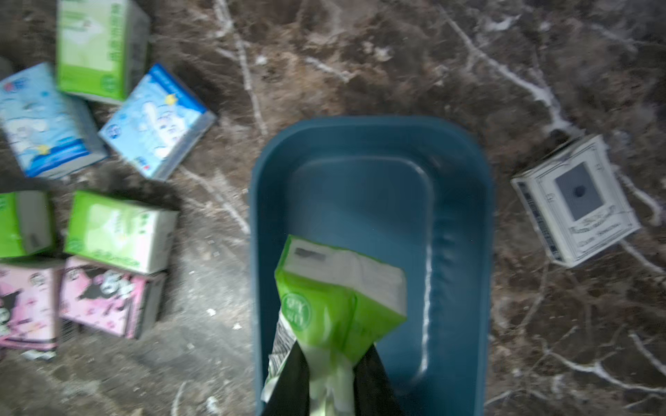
What's the camera depth reading for the storage box at column 461, row 216 (cm)?
17.8 cm.
distance camera the green pocket tissue pack at column 338, row 299
(Unit: cm)
7.7 cm.
How far away does the spot at pixel column 187, row 262 sit from the point where this was shot (cm)?
22.8 cm.
Depth estimate for the spot at pixel column 262, row 304, please. (Unit: cm)
17.0 cm.
